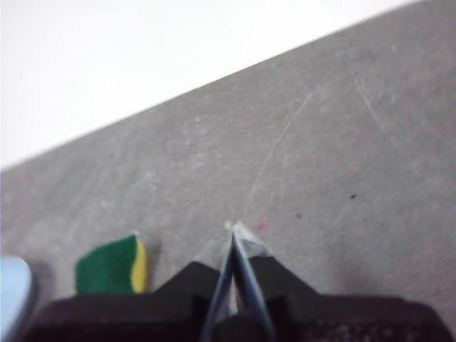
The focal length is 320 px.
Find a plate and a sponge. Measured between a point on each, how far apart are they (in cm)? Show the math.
Plate: pixel (13, 292), depth ~ 37.1 cm
Sponge: pixel (112, 266), depth ~ 29.3 cm
Gap across the image ~ 15.5 cm
Depth gap = 37.1 - 29.3 = 7.8 cm
Straight-line distance = sqrt(gap across the image**2 + depth gap**2) = sqrt(15.5**2 + 7.8**2) = 17.4 cm
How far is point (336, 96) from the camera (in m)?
0.46
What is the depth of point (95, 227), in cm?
42.6
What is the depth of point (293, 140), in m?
0.41
